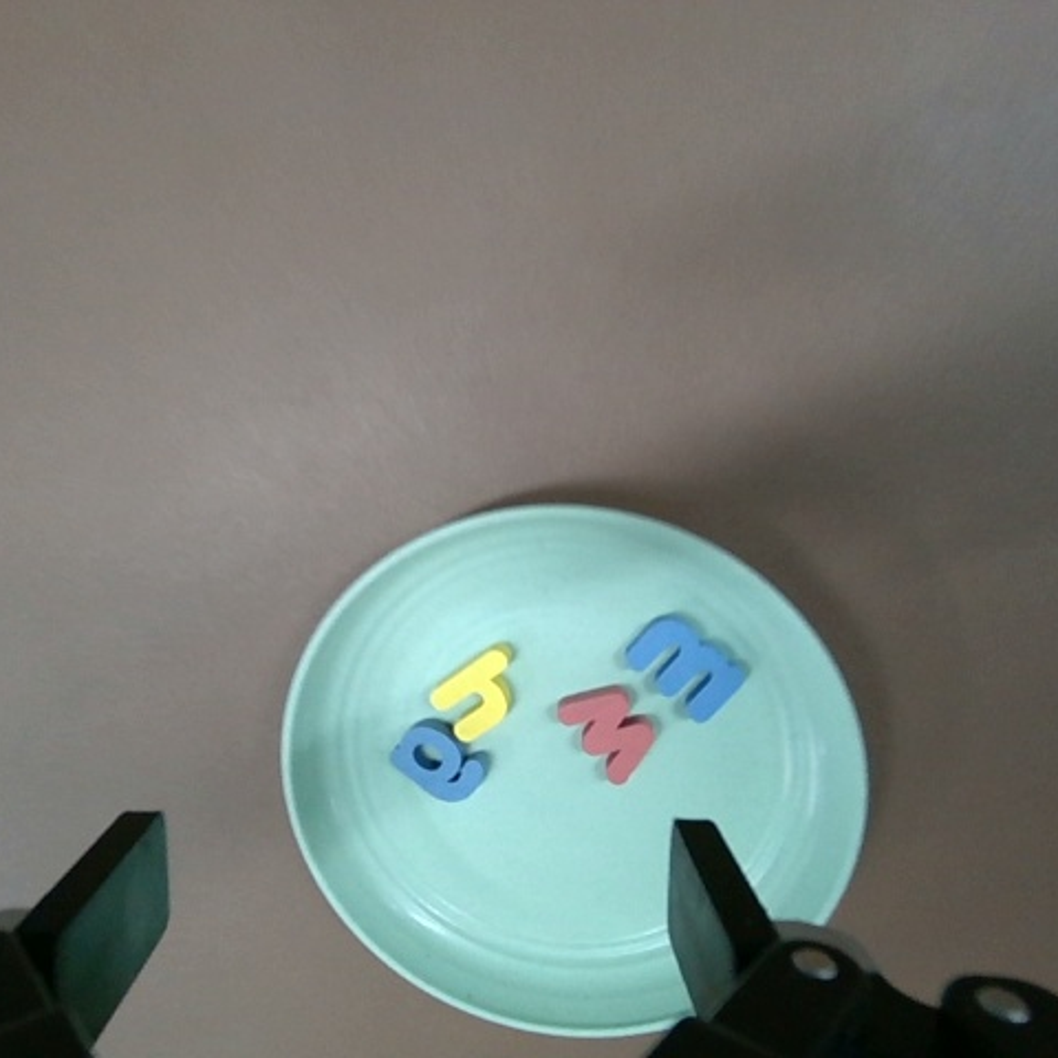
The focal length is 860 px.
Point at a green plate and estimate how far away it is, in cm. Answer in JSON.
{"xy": [514, 898], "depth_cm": 32.4}
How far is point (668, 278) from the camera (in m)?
0.274
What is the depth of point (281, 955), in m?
0.356
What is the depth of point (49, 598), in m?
0.338
